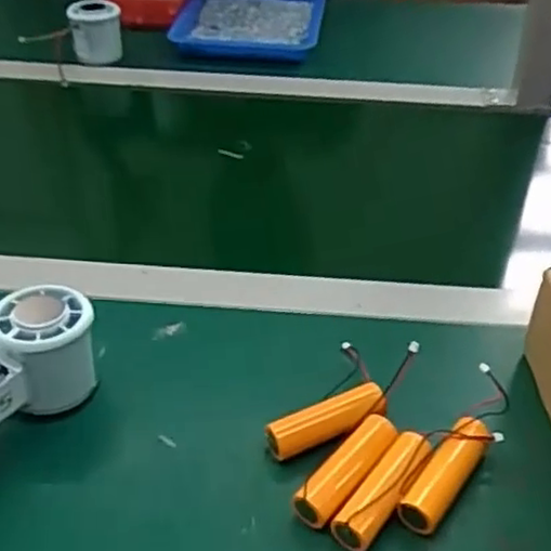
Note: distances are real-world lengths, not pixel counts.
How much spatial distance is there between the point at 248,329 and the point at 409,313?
0.381 ft

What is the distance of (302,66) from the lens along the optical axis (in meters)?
0.835

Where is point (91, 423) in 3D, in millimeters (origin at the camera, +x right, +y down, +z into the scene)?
(-110, 89, 449)

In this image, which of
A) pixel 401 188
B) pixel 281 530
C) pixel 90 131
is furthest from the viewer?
pixel 401 188

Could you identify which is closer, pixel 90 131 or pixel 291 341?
pixel 291 341

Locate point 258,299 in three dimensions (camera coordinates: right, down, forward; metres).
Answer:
(-0.012, 0.017, 0.530)

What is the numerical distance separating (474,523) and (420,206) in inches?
34.30

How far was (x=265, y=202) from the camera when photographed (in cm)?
127.7

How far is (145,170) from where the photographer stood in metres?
1.183

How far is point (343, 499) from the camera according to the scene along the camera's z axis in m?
0.388

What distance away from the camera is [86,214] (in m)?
1.199

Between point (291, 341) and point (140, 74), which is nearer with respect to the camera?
point (291, 341)

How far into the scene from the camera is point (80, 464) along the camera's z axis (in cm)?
42.8

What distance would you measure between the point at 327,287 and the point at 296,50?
0.416 m

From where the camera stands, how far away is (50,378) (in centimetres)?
43.4

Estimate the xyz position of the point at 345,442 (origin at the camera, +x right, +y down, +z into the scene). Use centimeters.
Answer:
(4.0, 9.4, 41.5)

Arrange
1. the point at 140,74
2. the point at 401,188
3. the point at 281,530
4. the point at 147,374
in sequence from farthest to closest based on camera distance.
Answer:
the point at 401,188 > the point at 140,74 > the point at 147,374 > the point at 281,530

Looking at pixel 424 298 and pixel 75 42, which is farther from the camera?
pixel 75 42

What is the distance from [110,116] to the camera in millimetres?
1082

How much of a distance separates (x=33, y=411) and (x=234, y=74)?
1.621ft

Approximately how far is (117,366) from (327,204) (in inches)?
32.18

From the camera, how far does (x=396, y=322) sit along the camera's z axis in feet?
1.685

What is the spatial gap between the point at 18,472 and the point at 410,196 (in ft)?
2.994
